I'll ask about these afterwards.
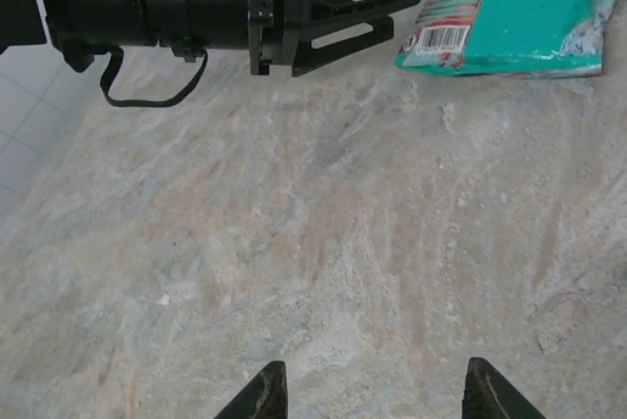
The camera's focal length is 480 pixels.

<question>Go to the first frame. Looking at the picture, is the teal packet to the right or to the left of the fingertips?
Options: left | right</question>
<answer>right</answer>
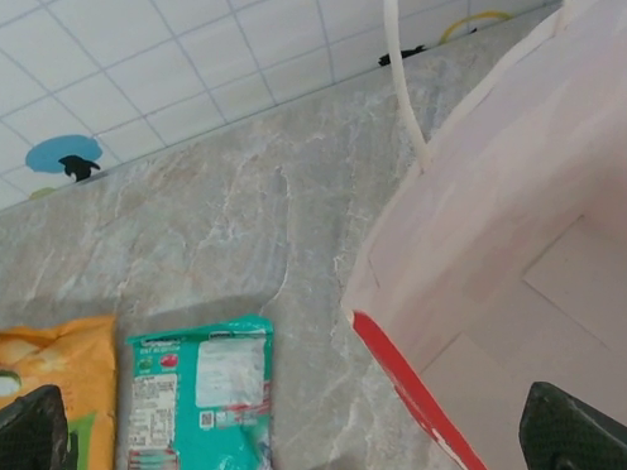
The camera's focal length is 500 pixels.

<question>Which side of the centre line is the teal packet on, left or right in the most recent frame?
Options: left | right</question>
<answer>left</answer>
